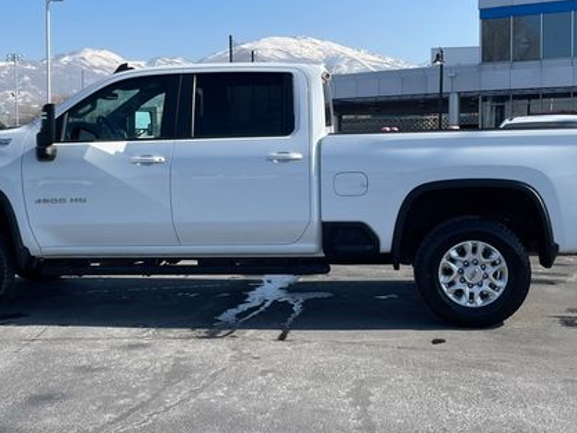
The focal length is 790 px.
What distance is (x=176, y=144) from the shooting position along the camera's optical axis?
21.6 feet

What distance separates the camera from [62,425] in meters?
4.47

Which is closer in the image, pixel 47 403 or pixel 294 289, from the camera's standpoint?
pixel 47 403

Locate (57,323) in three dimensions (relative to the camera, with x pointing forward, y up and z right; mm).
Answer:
(6825, -928, -2013)

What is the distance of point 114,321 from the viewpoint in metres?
6.86

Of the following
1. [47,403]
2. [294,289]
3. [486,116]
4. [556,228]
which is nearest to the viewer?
[47,403]

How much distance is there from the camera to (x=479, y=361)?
5.67 metres

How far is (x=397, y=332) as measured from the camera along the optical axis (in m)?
6.45

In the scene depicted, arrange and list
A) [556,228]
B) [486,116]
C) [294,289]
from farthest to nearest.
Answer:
[486,116] > [294,289] > [556,228]

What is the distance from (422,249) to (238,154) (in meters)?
1.68

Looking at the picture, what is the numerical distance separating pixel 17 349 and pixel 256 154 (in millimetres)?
2418

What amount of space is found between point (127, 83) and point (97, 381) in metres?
2.69

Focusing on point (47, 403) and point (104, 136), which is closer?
point (47, 403)

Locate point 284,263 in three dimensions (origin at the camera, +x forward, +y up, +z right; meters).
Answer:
(6.63, -0.39, -0.04)

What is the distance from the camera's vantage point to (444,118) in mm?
39453

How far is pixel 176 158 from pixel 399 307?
2499 mm

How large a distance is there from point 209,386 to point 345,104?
38858 millimetres

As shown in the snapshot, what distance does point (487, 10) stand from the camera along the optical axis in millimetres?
37612

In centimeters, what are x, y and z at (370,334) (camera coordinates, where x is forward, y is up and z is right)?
(642, -94, 65)

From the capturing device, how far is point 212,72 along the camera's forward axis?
22.1 feet

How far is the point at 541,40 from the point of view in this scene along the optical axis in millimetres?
36397

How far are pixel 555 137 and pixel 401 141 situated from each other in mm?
1183
